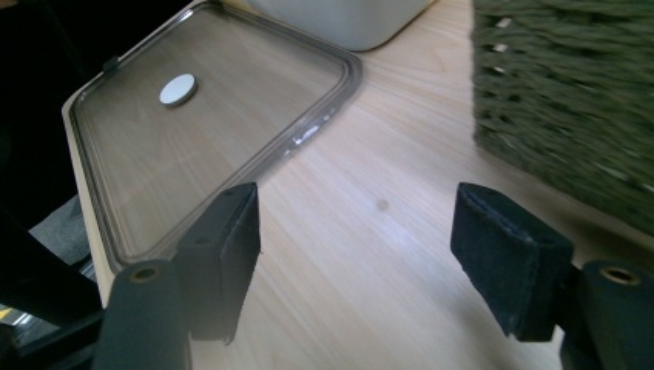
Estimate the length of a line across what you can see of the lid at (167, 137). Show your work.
Physical span ~ 20.2 cm
Opposite edges: (92, 202), (291, 31)
Span in the image = sqrt((291 - 92)**2 + (202 - 31)**2) = 262 px
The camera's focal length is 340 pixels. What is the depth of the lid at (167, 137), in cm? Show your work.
Distance = focal length * physical span / span in the image = 340 * 20.2 / 262 = 26.2 cm
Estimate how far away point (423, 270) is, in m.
0.137
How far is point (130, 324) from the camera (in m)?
0.054
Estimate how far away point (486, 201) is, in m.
0.086
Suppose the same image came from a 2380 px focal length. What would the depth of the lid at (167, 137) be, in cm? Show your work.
Distance = focal length * physical span / span in the image = 2380 * 20.2 / 262 = 183.5 cm
